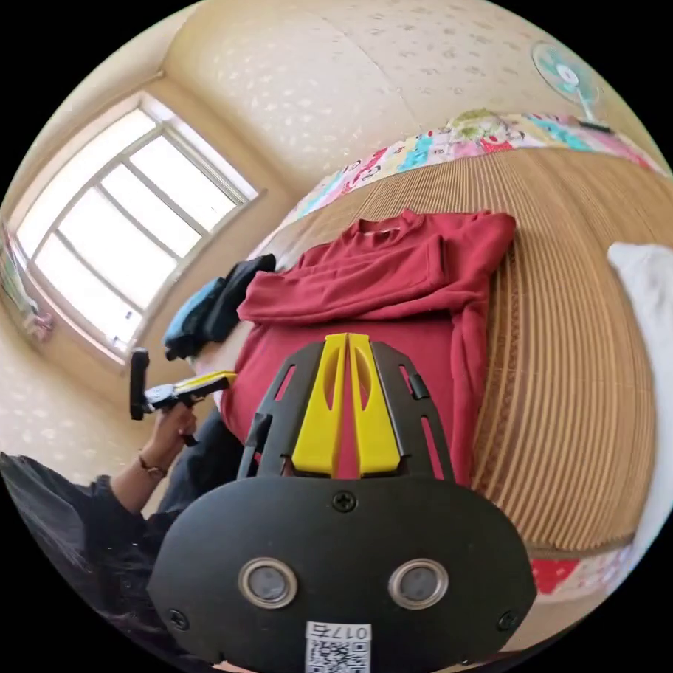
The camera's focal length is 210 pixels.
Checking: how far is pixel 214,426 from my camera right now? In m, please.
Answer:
0.414
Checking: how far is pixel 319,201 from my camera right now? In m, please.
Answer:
0.954
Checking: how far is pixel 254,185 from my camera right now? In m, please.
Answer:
1.443
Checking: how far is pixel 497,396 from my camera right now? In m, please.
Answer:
0.128
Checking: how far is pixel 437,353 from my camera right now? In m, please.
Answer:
0.172
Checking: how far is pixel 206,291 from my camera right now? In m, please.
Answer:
0.709
